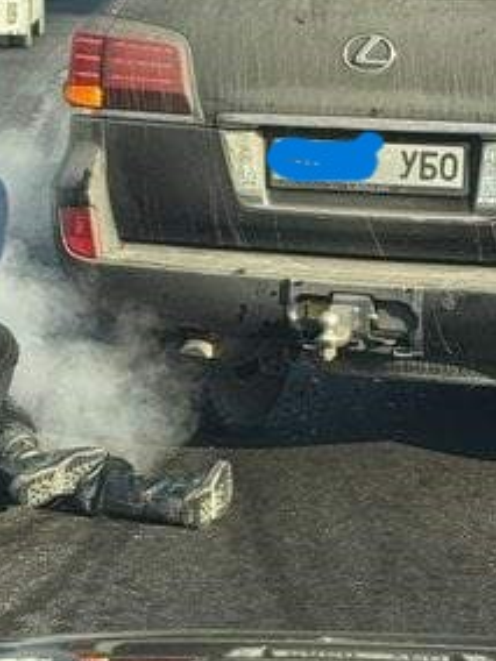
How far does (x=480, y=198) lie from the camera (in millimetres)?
6945

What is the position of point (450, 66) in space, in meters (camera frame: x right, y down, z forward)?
(0.53, -0.69, 6.93)

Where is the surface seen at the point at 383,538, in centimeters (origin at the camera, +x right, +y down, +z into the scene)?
(37, 57, 725)

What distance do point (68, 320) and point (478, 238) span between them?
4.76 feet

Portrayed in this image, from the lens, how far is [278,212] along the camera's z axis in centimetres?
717

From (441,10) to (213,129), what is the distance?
701 mm

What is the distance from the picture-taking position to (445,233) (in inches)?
276

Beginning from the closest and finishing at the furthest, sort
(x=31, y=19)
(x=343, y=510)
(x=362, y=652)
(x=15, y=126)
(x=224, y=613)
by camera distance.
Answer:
(x=362, y=652) → (x=224, y=613) → (x=343, y=510) → (x=15, y=126) → (x=31, y=19)

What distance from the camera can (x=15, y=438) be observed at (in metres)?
7.53

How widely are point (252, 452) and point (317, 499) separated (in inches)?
25.4

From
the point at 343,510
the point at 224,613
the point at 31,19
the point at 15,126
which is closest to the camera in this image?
the point at 224,613

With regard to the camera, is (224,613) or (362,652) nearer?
(362,652)

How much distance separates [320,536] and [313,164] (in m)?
1.02

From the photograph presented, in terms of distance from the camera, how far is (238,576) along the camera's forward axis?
683cm

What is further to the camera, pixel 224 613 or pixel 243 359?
pixel 243 359

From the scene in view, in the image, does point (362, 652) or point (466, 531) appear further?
point (466, 531)

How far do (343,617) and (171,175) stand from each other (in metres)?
1.48

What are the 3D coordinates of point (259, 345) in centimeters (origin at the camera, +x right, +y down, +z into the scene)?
(3, 4, 738)

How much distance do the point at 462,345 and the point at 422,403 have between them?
6.60ft

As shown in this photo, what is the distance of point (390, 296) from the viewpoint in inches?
276

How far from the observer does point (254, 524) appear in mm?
7412

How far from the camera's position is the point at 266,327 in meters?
7.17

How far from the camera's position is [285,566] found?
6.91 meters
